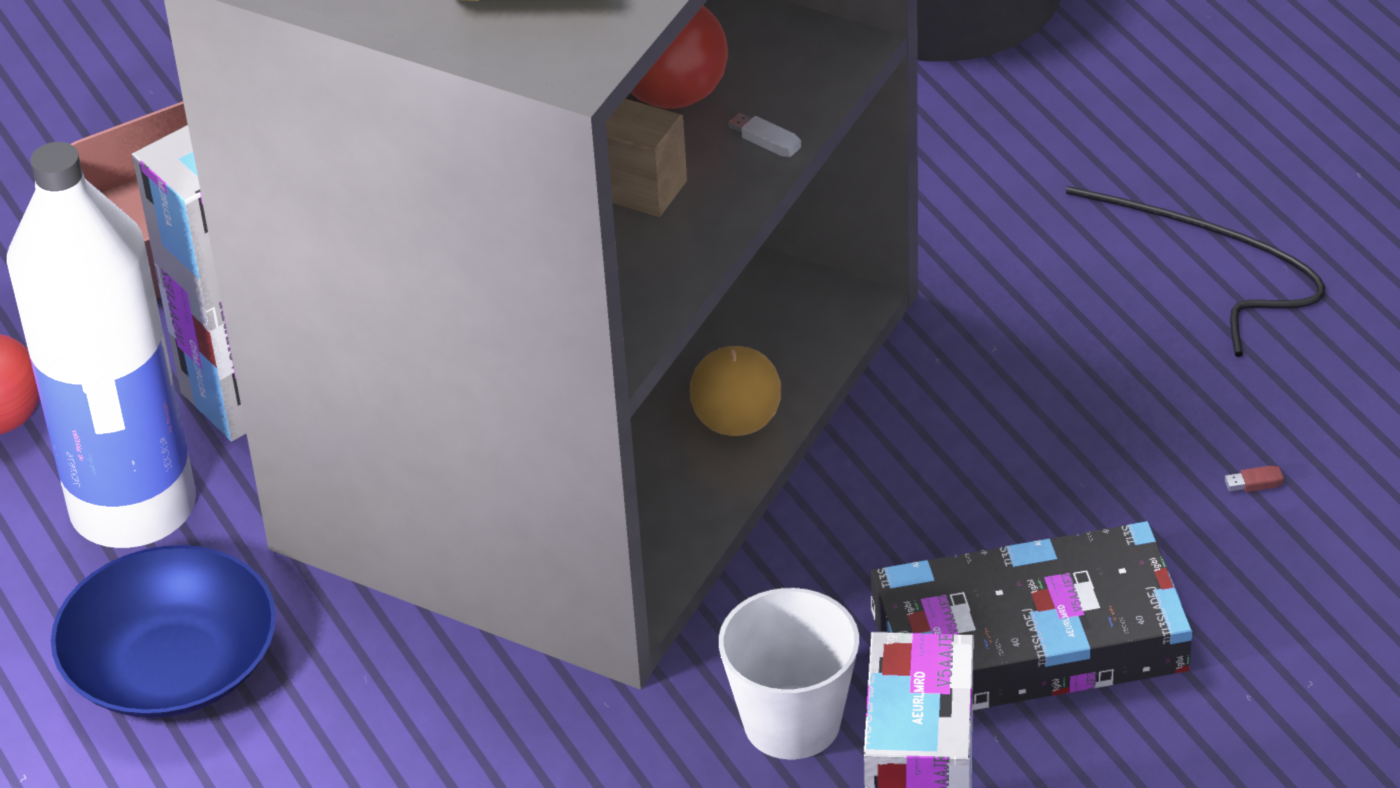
(1) The box at (1046, 612) is how far from the camera?
Solution: Looks like 228 centimeters.
(2) Range to the cup at (790, 668)?
Solution: About 229 centimeters.
(3) Distance, the box at (1046, 612) to the bowl at (163, 630)?
Solution: They're about 58 centimeters apart.
